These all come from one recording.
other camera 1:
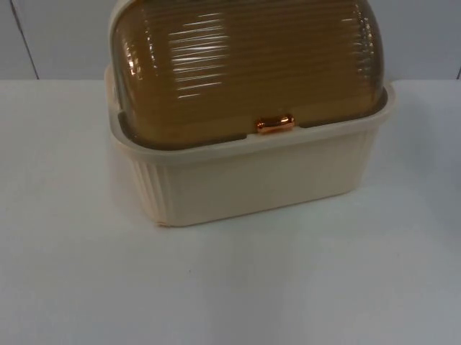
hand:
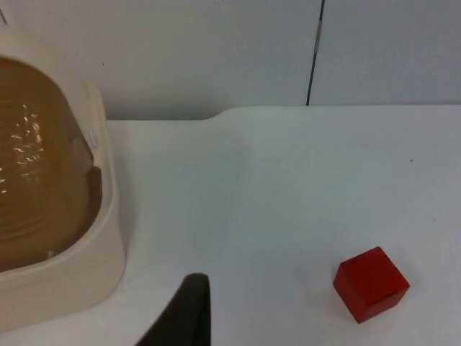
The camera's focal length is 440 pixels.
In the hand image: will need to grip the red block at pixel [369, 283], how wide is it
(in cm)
6.6
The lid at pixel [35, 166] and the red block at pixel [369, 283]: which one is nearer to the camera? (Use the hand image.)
lid
